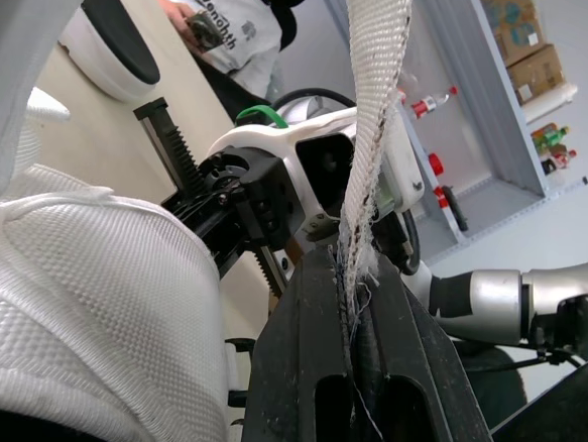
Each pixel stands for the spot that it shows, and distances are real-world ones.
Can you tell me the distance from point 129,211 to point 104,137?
15.3 centimetres

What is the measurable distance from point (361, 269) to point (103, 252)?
5.8cm

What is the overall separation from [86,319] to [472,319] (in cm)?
32.5

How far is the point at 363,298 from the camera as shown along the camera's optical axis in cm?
7.0

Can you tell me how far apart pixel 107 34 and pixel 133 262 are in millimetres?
214

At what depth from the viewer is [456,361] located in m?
0.063

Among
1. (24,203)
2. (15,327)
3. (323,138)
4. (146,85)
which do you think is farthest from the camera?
(146,85)

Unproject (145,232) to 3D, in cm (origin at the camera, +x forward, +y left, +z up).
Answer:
(11.4, 4.2, -0.3)

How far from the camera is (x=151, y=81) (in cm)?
29.2

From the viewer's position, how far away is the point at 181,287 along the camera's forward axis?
0.360ft

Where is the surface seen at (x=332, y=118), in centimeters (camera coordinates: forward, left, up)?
(18.4, -1.8, 4.7)

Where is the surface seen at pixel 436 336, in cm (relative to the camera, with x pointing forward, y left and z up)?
(6.6, -2.4, -2.0)

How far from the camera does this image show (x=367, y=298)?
70mm

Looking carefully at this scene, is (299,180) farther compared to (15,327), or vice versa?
(299,180)

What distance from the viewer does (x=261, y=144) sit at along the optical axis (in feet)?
0.626

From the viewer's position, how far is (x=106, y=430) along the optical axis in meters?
0.061

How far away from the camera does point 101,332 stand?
0.235 feet

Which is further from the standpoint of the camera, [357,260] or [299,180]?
[299,180]

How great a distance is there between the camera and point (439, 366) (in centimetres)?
6.2

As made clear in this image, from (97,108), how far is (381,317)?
0.252m

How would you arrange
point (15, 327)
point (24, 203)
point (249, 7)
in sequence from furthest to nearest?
point (249, 7) > point (24, 203) > point (15, 327)

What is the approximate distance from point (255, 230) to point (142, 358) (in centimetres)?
10.2

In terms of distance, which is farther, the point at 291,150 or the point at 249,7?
the point at 249,7
